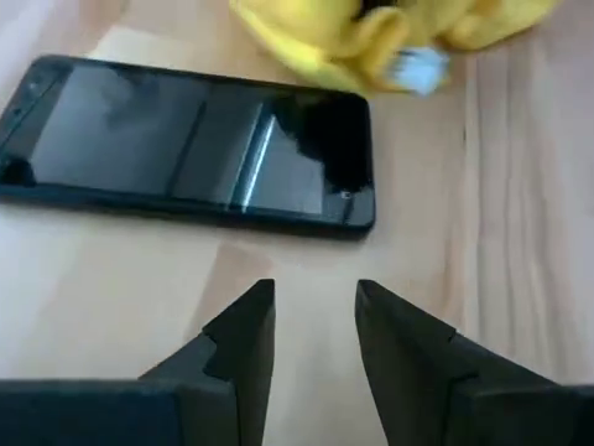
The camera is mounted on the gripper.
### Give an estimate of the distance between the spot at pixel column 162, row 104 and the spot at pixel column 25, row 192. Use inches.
~2.6 inches

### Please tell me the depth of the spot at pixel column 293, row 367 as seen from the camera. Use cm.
~13.3 centimetres

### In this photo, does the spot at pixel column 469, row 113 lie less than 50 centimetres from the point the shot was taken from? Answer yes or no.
Yes

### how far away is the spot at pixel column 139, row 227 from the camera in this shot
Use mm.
~150 millimetres

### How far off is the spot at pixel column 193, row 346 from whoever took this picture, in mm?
~68 millimetres

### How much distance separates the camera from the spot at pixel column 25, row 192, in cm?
~14.5 centimetres

